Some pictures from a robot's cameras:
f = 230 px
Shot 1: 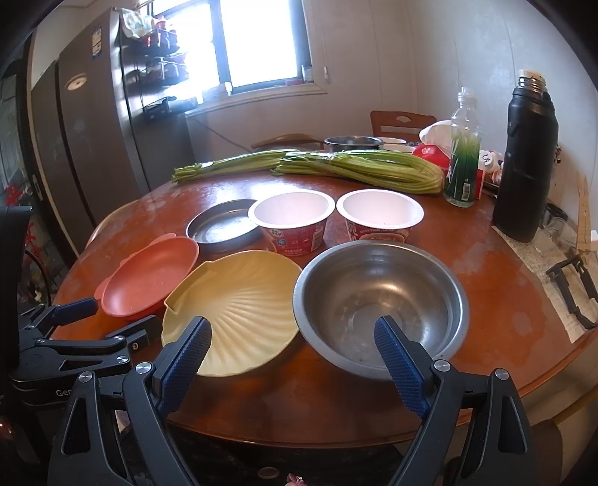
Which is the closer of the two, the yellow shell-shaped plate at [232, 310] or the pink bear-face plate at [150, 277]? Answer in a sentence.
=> In this photo, of the yellow shell-shaped plate at [232, 310] and the pink bear-face plate at [150, 277], the one closer to the camera is the yellow shell-shaped plate.
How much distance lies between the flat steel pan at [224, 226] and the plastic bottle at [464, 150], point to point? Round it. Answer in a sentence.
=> The estimated distance from the plastic bottle at [464, 150] to the flat steel pan at [224, 226] is 0.45 m.
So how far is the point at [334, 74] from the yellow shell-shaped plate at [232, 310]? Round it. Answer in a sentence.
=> The straight-line distance between the point at [334, 74] and the yellow shell-shaped plate at [232, 310] is 1.46 m.
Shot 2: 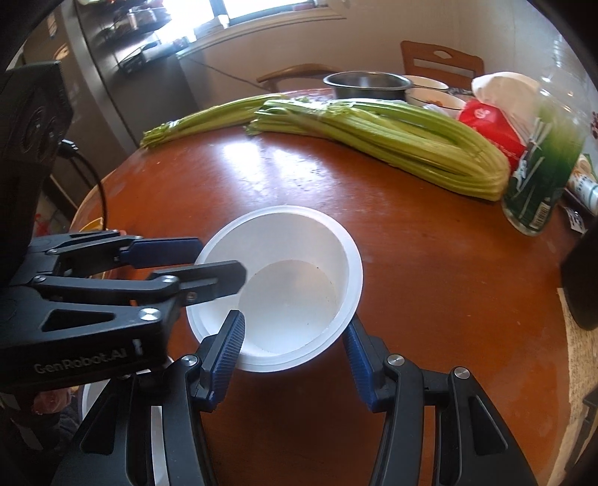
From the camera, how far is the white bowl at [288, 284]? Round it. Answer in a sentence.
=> The depth at the white bowl at [288, 284] is 0.16 m.
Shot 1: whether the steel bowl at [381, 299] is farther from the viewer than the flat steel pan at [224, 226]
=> no
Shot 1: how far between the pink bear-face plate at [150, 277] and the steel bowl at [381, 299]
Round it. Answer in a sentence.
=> Going straight from the pink bear-face plate at [150, 277] to the steel bowl at [381, 299] covers 0.30 m.
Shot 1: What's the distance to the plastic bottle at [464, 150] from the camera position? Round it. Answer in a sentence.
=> The plastic bottle at [464, 150] has a depth from the camera of 0.29 m.
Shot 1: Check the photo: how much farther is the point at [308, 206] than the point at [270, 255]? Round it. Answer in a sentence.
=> How much farther the point at [308, 206] is than the point at [270, 255] from the camera: 0.07 m.
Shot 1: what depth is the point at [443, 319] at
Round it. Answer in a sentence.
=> In camera coordinates, the point at [443, 319] has a depth of 0.16 m.
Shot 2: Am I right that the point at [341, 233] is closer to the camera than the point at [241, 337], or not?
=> no
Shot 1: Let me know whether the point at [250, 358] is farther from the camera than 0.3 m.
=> no
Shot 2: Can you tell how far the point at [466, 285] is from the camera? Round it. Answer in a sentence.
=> Seen from the camera, the point at [466, 285] lies at a depth of 0.15 m.
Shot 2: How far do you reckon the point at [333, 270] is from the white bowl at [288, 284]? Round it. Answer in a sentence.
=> The 3D distance between the point at [333, 270] and the white bowl at [288, 284] comes to 0.04 m.
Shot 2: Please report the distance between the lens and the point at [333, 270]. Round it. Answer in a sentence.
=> The point at [333, 270] is at a depth of 0.15 m.
